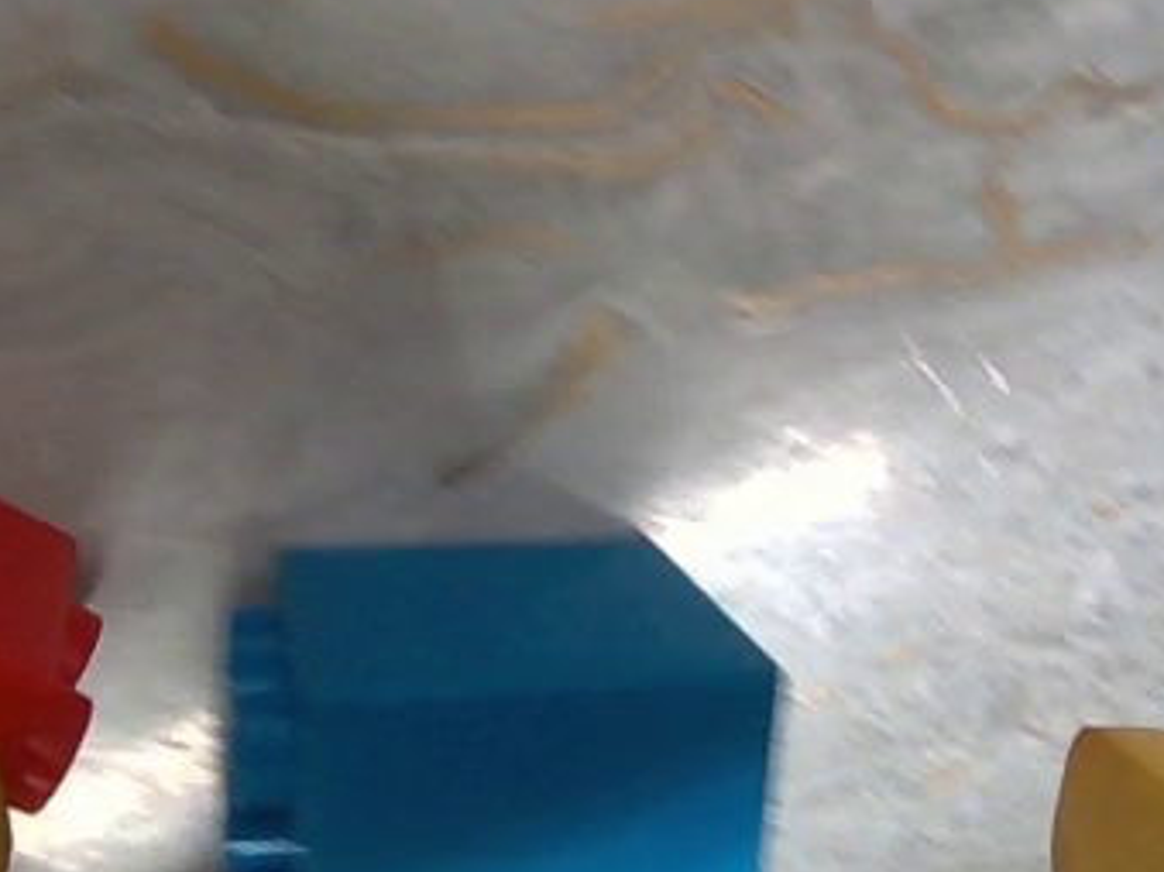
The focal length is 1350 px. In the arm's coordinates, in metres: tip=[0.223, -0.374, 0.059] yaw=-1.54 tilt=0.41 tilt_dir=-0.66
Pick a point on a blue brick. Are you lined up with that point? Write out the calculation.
Blue brick: pixel (506, 801)
Going straight down, the gripper lands at: (484, 740)
Offset right in the image ~ 0.001 m
Offset up in the image ~ -0.005 m
Image right, in the arm's axes = (cos(yaw), sin(yaw)) = (cos(-1.54), sin(-1.54)) = (0.031, -1.000)
Image up, in the arm's axes = (-sin(yaw), cos(yaw)) = (1.000, 0.031)
Move = offset right * image right + offset up * image up = 0.001 * (0.031, -1.000) + (-0.005) * (1.000, 0.031) = (-0.005, -0.001) m
New position = tip + move = (0.223, -0.374) + (-0.005, -0.001) = (0.218, -0.375) m
Distance to move = sqrt((-0.005)**2 + (-0.001)**2) = 0.005 m
Lined up (within 0.02 m)? 0.005 < 0.02, so yes
